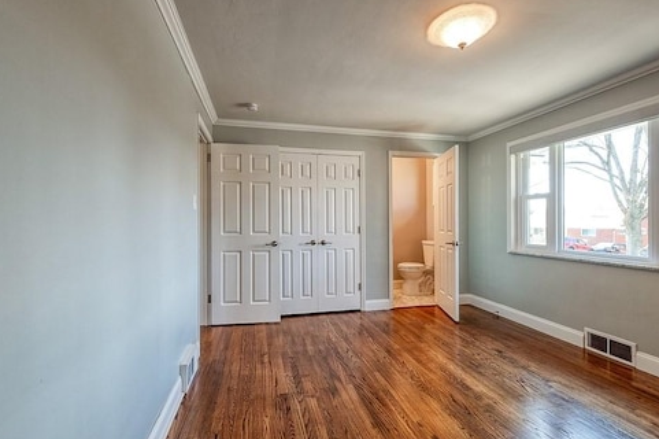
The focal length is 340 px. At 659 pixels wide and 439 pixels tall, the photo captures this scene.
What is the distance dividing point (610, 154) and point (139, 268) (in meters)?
3.66

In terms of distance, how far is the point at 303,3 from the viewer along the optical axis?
179 centimetres

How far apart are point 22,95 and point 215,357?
2.65m

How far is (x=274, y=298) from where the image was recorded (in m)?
3.91

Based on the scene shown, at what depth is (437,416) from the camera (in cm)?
205

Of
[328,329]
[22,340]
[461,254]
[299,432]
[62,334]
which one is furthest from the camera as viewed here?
[461,254]

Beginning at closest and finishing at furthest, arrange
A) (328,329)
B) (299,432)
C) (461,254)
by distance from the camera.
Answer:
(299,432)
(328,329)
(461,254)

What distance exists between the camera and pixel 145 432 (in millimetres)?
1606

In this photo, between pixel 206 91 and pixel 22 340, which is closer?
pixel 22 340

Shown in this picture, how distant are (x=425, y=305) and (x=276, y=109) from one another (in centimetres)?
321

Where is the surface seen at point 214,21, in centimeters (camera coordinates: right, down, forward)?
(-67, -116, 195)

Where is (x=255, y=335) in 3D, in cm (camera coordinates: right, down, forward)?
(-75, 117, 349)

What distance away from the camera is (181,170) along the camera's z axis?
229 cm

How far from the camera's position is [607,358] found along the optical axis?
112 inches

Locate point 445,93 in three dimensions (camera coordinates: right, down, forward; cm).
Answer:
(108, -117, 310)

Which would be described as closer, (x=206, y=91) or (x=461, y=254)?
(x=206, y=91)

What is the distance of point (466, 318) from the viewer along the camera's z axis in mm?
4025

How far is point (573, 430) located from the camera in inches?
75.5

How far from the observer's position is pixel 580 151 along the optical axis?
126 inches

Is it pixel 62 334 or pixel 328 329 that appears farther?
pixel 328 329

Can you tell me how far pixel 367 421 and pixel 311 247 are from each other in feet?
7.91

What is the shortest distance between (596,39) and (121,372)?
315 cm

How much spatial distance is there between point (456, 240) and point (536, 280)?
884mm
